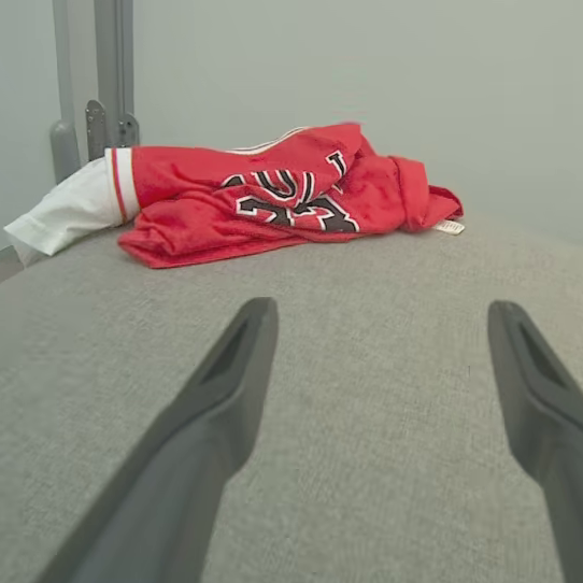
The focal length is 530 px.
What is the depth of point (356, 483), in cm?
24.0
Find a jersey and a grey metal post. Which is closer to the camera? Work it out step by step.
Jersey: pixel (258, 194), depth: about 39.4 cm
Grey metal post: pixel (102, 38), depth: about 82.8 cm
Compare the depths: 39.4 < 82.8
Answer: jersey
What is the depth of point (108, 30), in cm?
84.0
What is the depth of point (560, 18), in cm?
69.7
